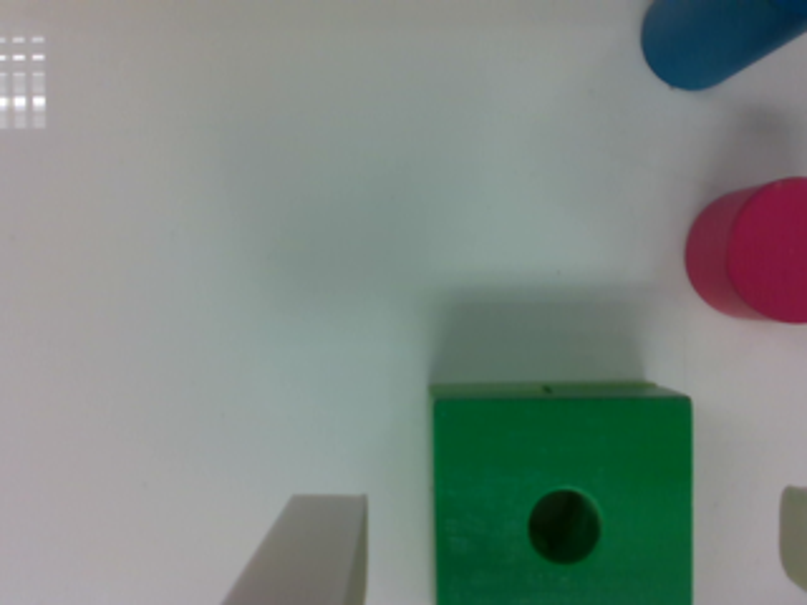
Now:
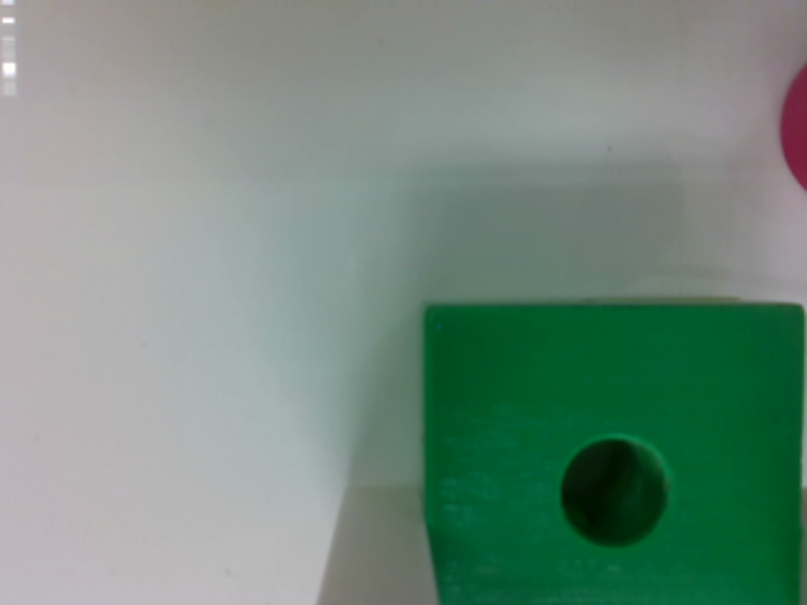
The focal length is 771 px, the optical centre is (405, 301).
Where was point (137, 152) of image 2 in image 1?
[229, 274]
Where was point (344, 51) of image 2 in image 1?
[375, 204]
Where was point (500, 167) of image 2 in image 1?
[484, 285]
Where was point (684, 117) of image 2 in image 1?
[616, 250]
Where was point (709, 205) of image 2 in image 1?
[634, 313]
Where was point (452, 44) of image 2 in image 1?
[451, 199]
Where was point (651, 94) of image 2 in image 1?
[592, 234]
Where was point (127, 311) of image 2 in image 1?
[219, 385]
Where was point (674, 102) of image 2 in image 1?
[609, 240]
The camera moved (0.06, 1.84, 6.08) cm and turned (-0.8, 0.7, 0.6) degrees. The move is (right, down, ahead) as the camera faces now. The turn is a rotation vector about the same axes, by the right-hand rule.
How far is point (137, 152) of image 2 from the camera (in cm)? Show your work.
In image 1: (229, 274)
Lens distortion: small
With the camera's turn undone = (229, 274) rotated by (0.8, -0.7, -0.6) degrees = (219, 265)
Disparity in y = 265 - 152 = 113 px
Pixels from centre = 265 - 301 = -36 px
Depth = (focal length · move down - pixels from centre · move ahead) / disparity = (771 · 1.84 - (-36) · 6.08) / 113 = (1418.64 - (-218.88)) / 113 = 1637.52 / 113 = 14.5 cm
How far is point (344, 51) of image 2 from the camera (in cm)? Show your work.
In image 1: (375, 204)
Lens distortion: small
With the camera's turn undone = (375, 204) rotated by (0.8, -0.7, -0.6) degrees = (364, 193)
Disparity in y = 193 - 51 = 142 px
Pixels from centre = 193 - 301 = -108 px
Depth = (focal length · move down - pixels from centre · move ahead) / disparity = (771 · 1.84 - (-108) · 6.08) / 142 = (1418.64 - (-656.64)) / 142 = 2075.28 / 142 = 14.6 cm
